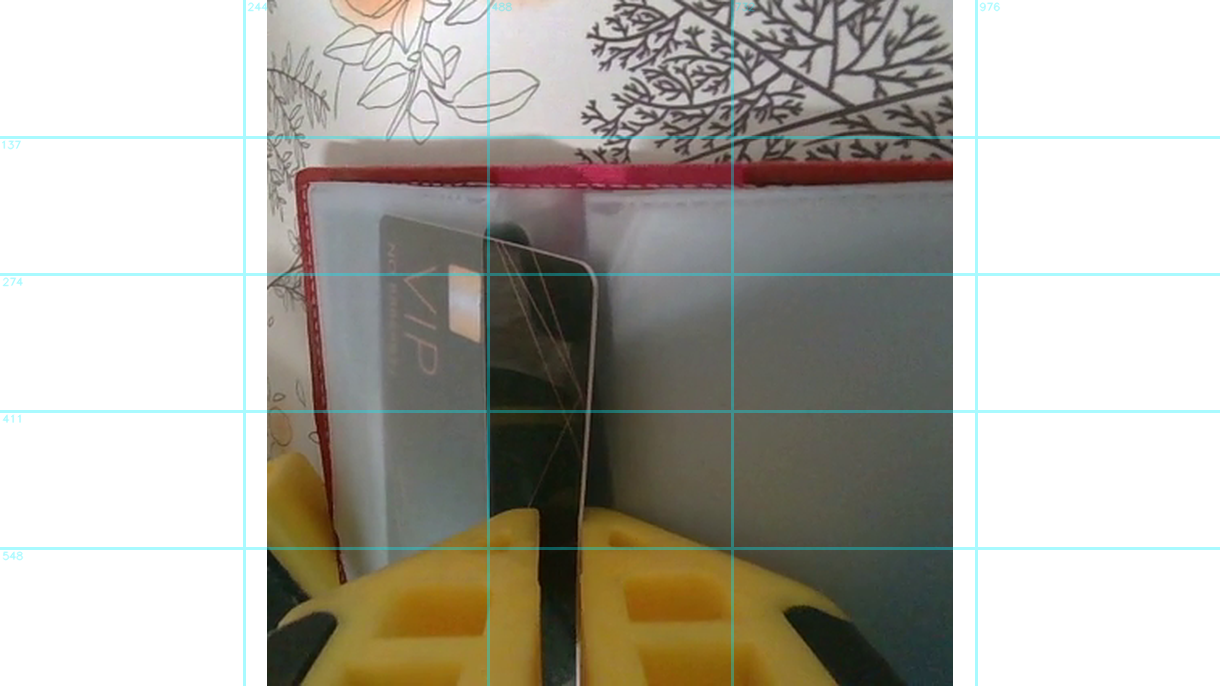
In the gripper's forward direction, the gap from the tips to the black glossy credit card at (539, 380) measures 1.2 cm.
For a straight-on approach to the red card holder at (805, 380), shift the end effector 2.9 cm to the right and 3.1 cm up.
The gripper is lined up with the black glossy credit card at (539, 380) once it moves 0.3 cm to the left and 2.0 cm up.
